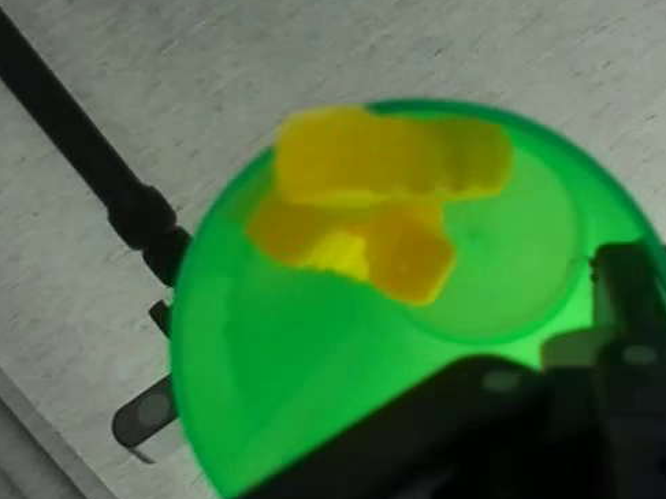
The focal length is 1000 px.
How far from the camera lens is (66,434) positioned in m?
1.082

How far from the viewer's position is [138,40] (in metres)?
1.052

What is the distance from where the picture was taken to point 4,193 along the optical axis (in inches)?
39.92

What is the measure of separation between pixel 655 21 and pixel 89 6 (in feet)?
2.072

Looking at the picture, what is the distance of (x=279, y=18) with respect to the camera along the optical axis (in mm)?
1070

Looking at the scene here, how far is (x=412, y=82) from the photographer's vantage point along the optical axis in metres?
1.106

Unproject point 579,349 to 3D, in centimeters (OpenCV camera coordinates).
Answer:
(3.6, 1.4, 14.3)

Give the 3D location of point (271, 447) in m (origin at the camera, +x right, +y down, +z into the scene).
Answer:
(-0.010, 0.035, 0.185)

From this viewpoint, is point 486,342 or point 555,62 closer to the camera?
point 486,342

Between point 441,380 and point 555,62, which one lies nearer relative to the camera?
point 441,380

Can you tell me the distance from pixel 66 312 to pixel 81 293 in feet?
0.079

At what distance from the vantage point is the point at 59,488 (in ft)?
3.600

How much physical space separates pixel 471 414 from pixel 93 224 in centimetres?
95.5

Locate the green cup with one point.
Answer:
(291, 358)

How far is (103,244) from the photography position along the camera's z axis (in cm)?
104.1

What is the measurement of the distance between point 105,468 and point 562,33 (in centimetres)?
68.8

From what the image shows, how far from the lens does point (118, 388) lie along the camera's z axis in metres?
1.083
